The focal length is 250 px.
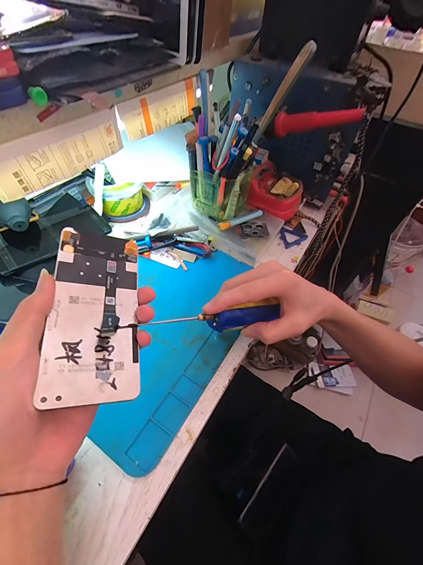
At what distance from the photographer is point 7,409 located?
0.486ft

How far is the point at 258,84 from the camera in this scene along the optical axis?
0.403m

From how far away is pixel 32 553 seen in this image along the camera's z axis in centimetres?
15.1

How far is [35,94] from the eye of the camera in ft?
0.670

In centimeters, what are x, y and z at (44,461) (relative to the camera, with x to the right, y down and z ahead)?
(-11.0, 11.8, 16.4)

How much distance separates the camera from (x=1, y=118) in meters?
0.208

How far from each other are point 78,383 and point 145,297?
87 mm

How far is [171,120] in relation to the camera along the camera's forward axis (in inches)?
14.51

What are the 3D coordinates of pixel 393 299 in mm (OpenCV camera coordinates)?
(1191, 113, 1627)

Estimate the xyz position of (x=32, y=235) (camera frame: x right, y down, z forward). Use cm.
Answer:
(-27.5, -7.1, 38.2)

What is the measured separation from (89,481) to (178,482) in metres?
0.224

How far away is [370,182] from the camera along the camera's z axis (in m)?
0.651

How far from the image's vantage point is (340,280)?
103.2 centimetres

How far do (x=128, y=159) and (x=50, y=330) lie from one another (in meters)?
0.531

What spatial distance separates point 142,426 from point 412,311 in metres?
1.930

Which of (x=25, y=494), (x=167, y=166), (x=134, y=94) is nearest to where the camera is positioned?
(x=25, y=494)

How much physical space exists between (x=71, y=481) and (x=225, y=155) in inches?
15.24

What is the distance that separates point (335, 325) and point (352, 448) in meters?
0.284

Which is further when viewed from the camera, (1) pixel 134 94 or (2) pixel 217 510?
(2) pixel 217 510

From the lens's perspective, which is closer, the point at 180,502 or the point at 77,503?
the point at 77,503

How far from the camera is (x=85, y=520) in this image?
0.209 m

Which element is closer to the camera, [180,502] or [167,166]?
[180,502]

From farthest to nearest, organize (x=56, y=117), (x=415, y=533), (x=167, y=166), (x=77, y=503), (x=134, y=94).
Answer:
(x=167, y=166), (x=415, y=533), (x=134, y=94), (x=56, y=117), (x=77, y=503)
